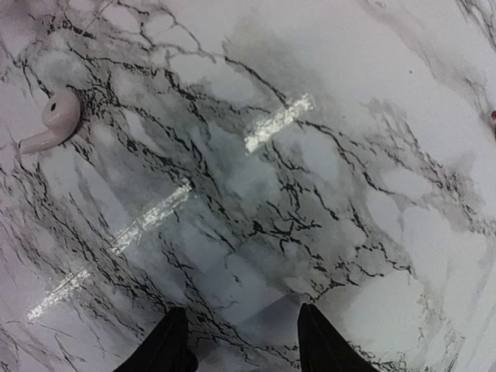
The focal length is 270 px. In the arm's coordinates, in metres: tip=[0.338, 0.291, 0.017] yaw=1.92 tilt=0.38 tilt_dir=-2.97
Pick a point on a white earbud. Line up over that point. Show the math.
White earbud: pixel (63, 108)
Spot straight below the gripper: (243, 312)
Error right in the picture ≈ -0.061 m
Error up in the picture ≈ 0.080 m
Picture right, in the arm's axes = (cos(yaw), sin(yaw)) = (cos(1.92), sin(1.92)) = (-0.342, 0.940)
Picture up, in the arm's axes = (-sin(yaw), cos(yaw)) = (-0.940, -0.342)
Move = error right * picture right + error up * picture up = -0.061 * (-0.342, 0.940) + 0.080 * (-0.940, -0.342) = (-0.054, -0.085) m
Target = tip + move = (0.338, 0.291) + (-0.054, -0.085) = (0.284, 0.206) m
Length of the move = sqrt((-0.054)^2 + (-0.085)^2) = 0.101 m
Already lined up (within 0.02 m)? 0.101 >= 0.02, so no
